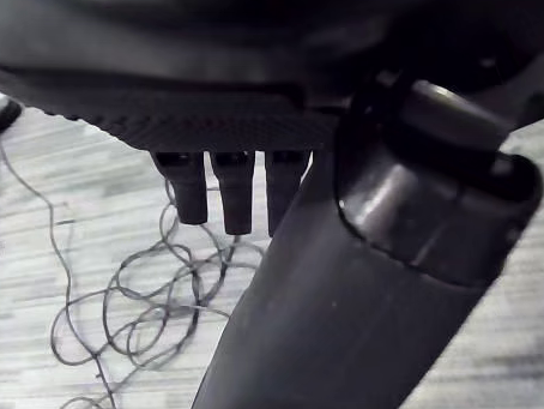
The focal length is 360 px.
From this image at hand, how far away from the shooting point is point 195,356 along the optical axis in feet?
2.077

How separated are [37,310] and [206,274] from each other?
386 mm

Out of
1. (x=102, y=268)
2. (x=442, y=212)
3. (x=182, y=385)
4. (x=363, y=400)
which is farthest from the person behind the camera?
(x=102, y=268)

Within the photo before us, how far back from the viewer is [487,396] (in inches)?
19.14

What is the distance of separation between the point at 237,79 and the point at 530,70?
0.042 m

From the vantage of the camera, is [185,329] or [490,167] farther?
[185,329]

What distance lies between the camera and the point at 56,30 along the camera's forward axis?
48 millimetres

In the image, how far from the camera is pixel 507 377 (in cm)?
49.1

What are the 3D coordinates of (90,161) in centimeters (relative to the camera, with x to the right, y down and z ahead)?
(-46.0, -10.7, 94.3)

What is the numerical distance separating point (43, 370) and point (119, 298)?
0.194m

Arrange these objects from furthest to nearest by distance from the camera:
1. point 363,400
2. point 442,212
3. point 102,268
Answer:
point 102,268 → point 363,400 → point 442,212

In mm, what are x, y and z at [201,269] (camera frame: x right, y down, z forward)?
(-139, 130, 712)

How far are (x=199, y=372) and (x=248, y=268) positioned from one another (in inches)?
8.01

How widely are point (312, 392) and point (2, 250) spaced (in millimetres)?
1036

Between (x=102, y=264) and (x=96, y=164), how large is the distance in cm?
28.2

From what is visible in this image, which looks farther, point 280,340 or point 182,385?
point 182,385

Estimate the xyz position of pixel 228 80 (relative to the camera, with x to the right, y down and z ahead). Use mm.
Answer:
(-7, -19, 58)

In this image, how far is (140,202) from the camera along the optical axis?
0.834m

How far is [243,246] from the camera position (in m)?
0.706

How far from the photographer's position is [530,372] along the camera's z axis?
1.599 feet

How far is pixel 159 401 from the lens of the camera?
61.2 centimetres

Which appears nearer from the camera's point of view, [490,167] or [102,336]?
[490,167]

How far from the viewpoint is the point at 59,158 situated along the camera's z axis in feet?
3.205
